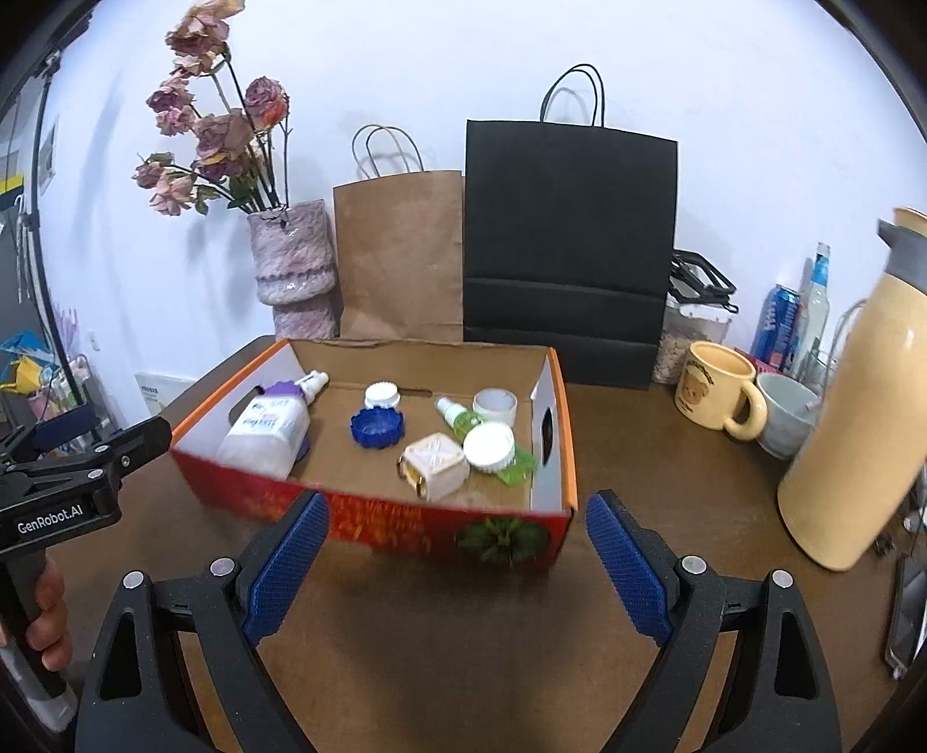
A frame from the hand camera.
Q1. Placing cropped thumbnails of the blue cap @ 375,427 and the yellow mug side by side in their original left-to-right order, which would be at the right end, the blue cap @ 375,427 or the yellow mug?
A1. the yellow mug

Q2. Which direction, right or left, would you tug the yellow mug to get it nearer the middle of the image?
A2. left

